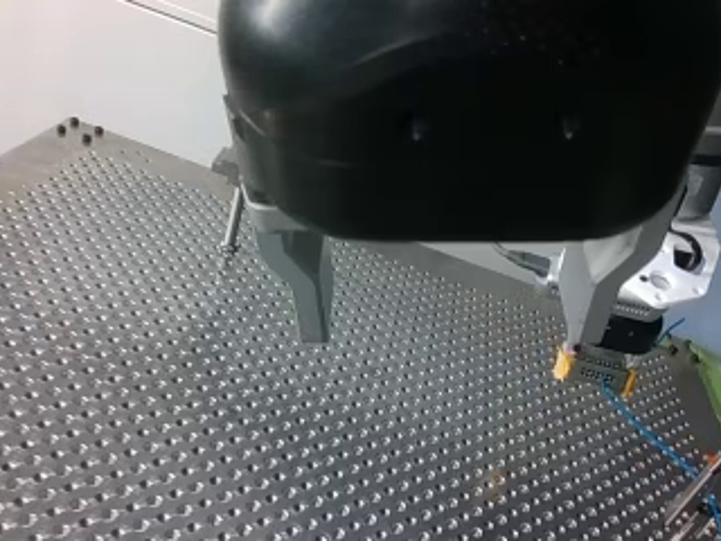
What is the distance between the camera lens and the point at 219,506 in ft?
1.498

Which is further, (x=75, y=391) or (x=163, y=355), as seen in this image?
(x=163, y=355)

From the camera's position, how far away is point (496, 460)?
570mm

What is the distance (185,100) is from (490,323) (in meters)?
0.797

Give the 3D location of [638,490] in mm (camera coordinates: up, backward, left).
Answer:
(-195, -590, -246)

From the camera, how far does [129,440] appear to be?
0.480 metres

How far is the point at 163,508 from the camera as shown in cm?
44.3

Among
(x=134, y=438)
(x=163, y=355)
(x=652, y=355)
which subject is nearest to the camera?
(x=134, y=438)

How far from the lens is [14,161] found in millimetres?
733

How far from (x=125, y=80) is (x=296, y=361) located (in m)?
0.884

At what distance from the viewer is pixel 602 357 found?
0.558 meters

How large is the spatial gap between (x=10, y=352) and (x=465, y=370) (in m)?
0.389

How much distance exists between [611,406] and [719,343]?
0.317 metres

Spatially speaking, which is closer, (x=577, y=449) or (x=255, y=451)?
(x=255, y=451)

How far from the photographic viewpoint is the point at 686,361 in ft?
2.667

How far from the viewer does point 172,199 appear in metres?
0.766

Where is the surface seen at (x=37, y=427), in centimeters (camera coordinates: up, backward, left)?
(-10.5, -47.0, 21.6)

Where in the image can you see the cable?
(650,436)
